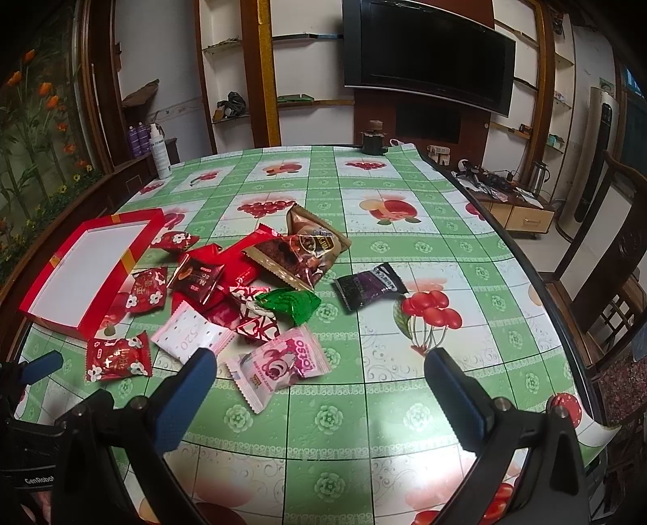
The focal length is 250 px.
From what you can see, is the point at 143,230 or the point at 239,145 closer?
the point at 143,230

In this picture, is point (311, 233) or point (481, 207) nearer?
point (311, 233)

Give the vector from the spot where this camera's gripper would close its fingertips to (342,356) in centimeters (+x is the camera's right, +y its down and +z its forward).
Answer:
(1.8, 2.9, 7.0)

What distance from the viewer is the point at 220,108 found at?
1168mm

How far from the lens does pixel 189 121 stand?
1.31 m

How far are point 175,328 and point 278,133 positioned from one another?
1.54 m

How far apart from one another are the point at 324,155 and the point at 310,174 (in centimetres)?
14.0

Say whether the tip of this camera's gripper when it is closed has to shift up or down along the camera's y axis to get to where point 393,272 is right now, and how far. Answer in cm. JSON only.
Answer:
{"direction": "up", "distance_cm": 4.2}

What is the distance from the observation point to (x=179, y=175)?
1.906ft

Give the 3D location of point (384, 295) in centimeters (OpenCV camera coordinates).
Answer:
(6.6, 1.7, 24.5)

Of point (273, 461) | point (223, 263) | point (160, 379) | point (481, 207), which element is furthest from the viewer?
point (481, 207)

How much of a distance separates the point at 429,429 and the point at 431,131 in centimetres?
182.8

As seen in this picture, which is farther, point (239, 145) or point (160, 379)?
point (239, 145)

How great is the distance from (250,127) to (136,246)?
1.42 m

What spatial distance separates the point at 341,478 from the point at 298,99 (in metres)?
1.71

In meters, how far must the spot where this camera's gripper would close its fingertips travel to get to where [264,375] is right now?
0.07

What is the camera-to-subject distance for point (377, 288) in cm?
23.0

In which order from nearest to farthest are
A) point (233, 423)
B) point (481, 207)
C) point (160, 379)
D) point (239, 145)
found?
point (233, 423) < point (160, 379) < point (481, 207) < point (239, 145)

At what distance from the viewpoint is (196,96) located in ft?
3.90

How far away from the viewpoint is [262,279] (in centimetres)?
26.7

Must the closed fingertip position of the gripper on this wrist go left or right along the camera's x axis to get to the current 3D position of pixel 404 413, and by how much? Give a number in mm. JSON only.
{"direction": "right", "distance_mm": 63}

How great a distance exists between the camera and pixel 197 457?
13.5 centimetres

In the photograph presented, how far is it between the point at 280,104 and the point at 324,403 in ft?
5.40

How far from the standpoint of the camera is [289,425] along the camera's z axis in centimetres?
15.9

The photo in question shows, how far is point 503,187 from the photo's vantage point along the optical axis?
140.5 centimetres

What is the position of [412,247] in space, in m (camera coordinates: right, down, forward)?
(0.119, -0.040, 0.300)

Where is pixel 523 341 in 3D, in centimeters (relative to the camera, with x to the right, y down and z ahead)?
(21.3, 6.6, 18.8)
